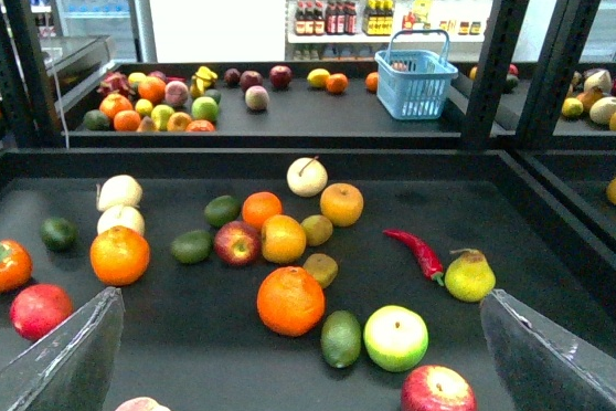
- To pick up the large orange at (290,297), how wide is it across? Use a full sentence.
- A gripper closing on the large orange at (290,297) needs an opening of about 0.097 m.
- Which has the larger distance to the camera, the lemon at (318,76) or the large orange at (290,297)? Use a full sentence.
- Of the two, the lemon at (318,76) and the large orange at (290,297), the farther is the lemon.
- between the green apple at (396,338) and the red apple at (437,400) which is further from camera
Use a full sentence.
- Of the green apple at (396,338) and the red apple at (437,400), the more remote from the camera is the green apple.
